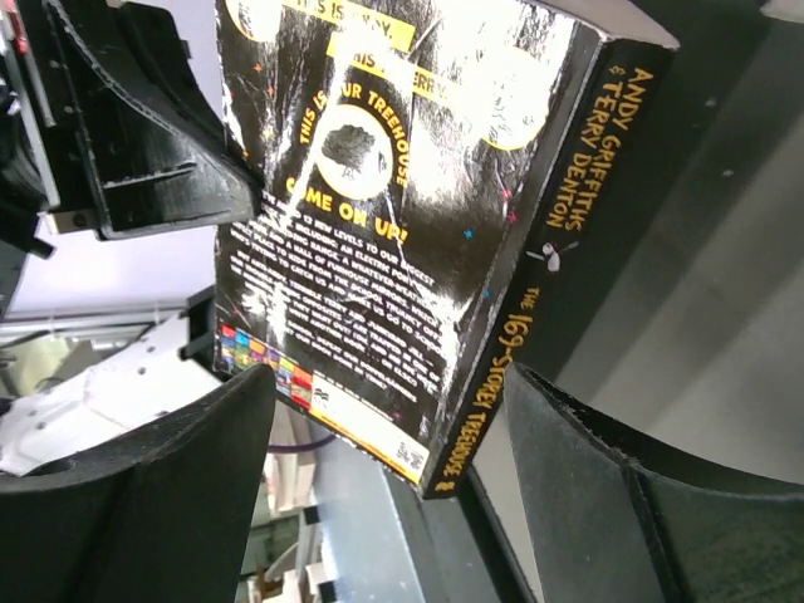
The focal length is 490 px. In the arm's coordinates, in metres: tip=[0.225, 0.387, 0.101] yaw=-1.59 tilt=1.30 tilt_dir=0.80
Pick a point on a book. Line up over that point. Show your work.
Book: pixel (436, 143)
Where the gripper would land: (476, 363)
Error right in the image: about 0.003 m
Error up in the image: about 0.067 m
Image right, in the arm's axes = (cos(yaw), sin(yaw)) = (cos(-1.59), sin(-1.59)) = (-0.019, -1.000)
Image up, in the arm's axes = (-sin(yaw), cos(yaw)) = (1.000, -0.019)
Move = error right * image right + error up * image up = 0.003 * (-0.019, -1.000) + 0.067 * (1.000, -0.019) = (0.067, -0.004) m
Goal = tip + move = (0.225, 0.387) + (0.067, -0.004) = (0.292, 0.383) m
Distance to move = sqrt(0.067^2 + (-0.004)^2) = 0.067 m
Lined up already (within 0.02 m)? 0.067 >= 0.02, so no
